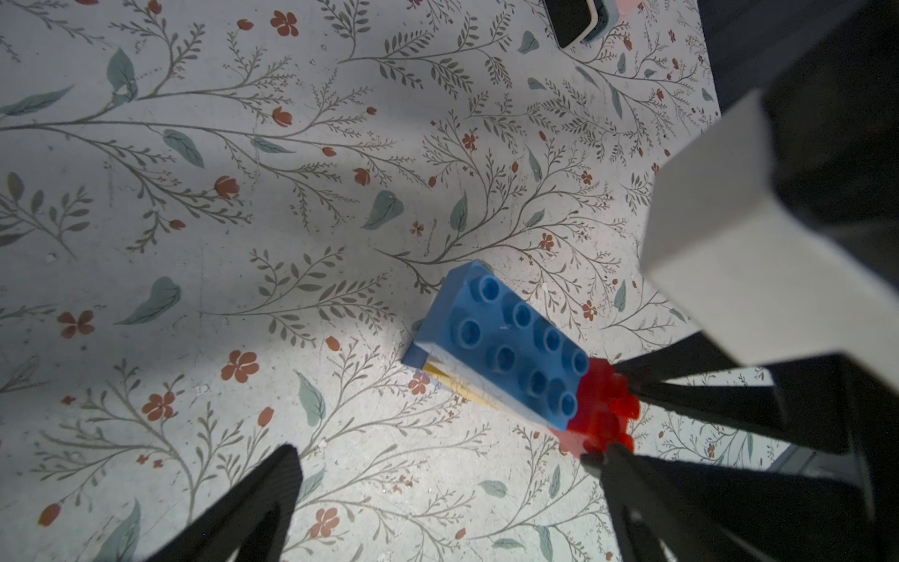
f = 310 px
Compute the displacement from the fingertips to the blue brick @ (485, 334) in the end-effector frame. Reply in plain English.
Answer:
To bring the fingertips to the blue brick @ (485, 334), the gripper must move 0.013 m to the right, 0.025 m up and 0.025 m forward.
